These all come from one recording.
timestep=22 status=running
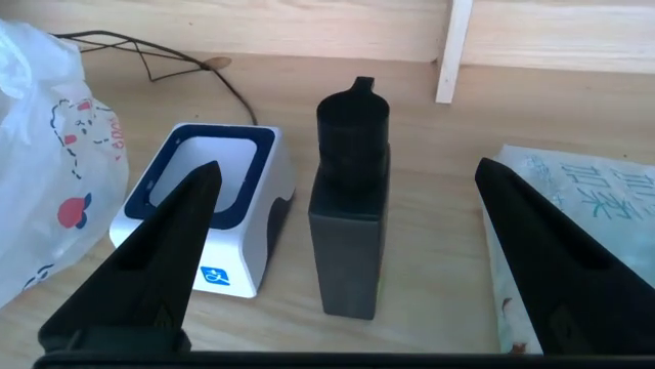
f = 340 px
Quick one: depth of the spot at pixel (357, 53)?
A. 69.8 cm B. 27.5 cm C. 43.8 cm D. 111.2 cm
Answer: C. 43.8 cm
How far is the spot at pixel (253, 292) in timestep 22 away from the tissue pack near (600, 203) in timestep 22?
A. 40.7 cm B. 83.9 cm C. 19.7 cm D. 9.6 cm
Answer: C. 19.7 cm
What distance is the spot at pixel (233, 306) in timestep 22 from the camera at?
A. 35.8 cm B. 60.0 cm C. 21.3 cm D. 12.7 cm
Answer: C. 21.3 cm
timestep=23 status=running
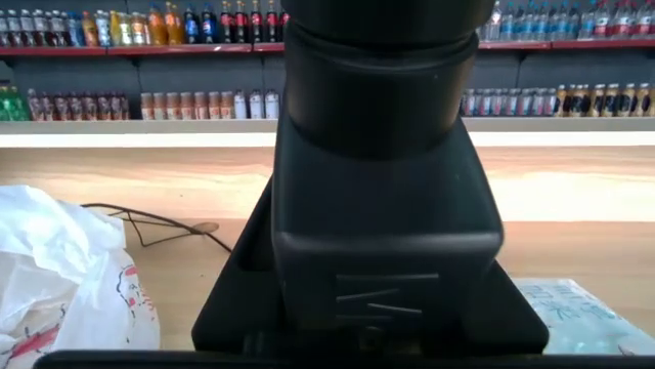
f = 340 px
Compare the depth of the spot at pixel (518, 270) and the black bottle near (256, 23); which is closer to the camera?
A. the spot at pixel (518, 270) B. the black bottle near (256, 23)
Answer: A. the spot at pixel (518, 270)
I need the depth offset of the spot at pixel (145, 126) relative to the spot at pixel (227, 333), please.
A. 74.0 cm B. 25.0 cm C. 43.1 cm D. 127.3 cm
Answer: C. 43.1 cm
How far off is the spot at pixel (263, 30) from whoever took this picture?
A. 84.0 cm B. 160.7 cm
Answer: B. 160.7 cm
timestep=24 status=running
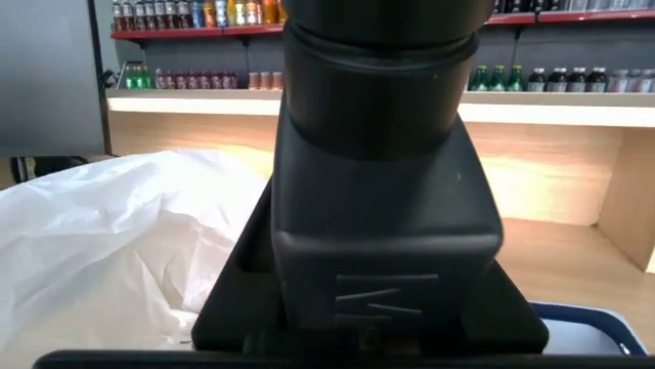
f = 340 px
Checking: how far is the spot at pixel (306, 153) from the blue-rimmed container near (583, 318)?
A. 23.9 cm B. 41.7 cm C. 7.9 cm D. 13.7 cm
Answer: A. 23.9 cm
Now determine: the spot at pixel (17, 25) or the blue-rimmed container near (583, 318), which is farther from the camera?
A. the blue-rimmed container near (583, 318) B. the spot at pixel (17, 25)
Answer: B. the spot at pixel (17, 25)
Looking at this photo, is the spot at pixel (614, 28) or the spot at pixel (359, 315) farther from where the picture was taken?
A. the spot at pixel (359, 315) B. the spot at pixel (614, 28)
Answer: B. the spot at pixel (614, 28)
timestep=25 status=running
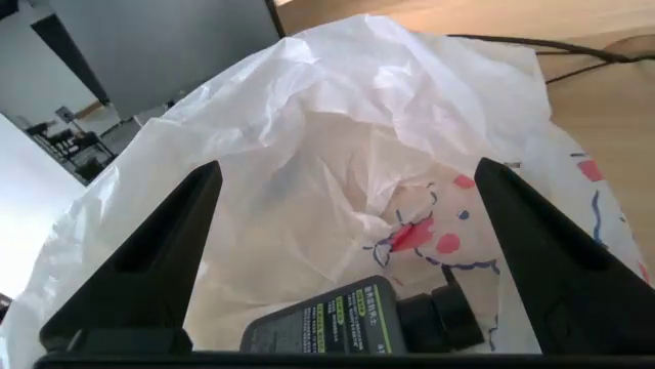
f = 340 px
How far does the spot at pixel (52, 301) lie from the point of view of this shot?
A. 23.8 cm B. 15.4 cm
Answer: B. 15.4 cm
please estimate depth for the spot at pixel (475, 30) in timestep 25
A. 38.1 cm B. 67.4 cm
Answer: A. 38.1 cm
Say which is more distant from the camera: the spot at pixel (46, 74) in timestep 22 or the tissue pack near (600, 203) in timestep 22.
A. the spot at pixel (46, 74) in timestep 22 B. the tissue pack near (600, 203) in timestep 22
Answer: A. the spot at pixel (46, 74) in timestep 22
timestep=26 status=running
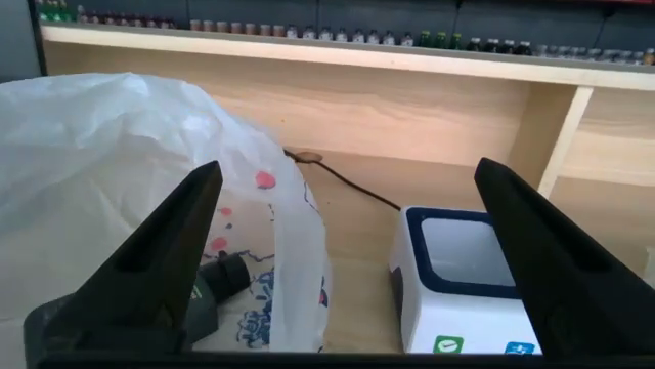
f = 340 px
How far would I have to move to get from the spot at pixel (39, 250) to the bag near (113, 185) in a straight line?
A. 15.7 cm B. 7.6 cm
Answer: B. 7.6 cm
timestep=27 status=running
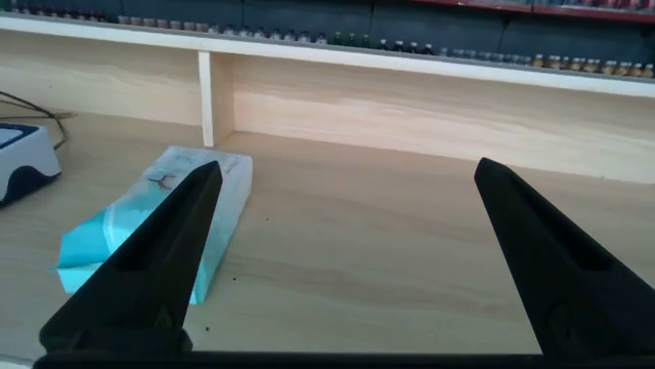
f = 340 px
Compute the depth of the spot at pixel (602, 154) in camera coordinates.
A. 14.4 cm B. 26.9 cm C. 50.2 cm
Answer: C. 50.2 cm
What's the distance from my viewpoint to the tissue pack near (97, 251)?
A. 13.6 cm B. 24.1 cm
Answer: B. 24.1 cm
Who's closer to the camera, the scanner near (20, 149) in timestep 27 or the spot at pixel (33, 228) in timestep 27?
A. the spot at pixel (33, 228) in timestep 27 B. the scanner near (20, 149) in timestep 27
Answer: A. the spot at pixel (33, 228) in timestep 27
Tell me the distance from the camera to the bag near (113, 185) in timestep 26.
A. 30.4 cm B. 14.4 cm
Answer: A. 30.4 cm
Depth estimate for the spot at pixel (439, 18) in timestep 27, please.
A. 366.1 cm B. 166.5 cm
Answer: B. 166.5 cm
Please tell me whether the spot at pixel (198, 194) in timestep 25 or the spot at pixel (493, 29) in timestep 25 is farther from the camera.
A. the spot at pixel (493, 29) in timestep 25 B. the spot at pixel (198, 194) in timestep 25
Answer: A. the spot at pixel (493, 29) in timestep 25
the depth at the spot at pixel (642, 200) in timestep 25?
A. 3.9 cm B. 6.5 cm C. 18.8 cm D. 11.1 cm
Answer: C. 18.8 cm
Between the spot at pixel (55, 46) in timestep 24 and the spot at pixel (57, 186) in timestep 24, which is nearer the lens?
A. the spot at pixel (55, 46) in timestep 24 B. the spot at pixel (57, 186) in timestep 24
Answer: B. the spot at pixel (57, 186) in timestep 24
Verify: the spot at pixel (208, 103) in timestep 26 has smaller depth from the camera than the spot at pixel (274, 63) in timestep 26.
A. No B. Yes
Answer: B. Yes
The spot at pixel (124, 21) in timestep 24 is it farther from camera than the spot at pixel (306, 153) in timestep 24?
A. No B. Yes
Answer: B. Yes
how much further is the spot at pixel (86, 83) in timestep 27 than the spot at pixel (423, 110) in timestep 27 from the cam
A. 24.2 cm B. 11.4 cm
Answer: B. 11.4 cm
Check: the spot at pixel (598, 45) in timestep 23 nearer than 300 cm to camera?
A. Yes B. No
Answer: A. Yes
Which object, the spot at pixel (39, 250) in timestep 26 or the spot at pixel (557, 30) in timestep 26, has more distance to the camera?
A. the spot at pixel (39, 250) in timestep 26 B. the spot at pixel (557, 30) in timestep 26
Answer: B. the spot at pixel (557, 30) in timestep 26
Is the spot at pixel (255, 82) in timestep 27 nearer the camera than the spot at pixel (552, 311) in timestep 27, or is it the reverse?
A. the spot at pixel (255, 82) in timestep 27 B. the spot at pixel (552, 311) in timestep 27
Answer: B. the spot at pixel (552, 311) in timestep 27
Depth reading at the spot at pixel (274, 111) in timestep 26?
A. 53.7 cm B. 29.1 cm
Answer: A. 53.7 cm
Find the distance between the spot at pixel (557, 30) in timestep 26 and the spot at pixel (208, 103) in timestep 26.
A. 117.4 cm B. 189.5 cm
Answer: B. 189.5 cm
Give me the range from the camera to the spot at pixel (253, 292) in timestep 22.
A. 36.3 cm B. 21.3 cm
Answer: B. 21.3 cm
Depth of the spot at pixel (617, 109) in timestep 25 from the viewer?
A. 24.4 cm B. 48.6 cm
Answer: A. 24.4 cm
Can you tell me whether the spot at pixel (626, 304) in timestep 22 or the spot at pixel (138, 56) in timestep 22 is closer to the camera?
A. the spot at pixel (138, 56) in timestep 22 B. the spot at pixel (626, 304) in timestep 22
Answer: B. the spot at pixel (626, 304) in timestep 22
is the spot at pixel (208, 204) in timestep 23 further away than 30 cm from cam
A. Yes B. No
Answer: A. Yes
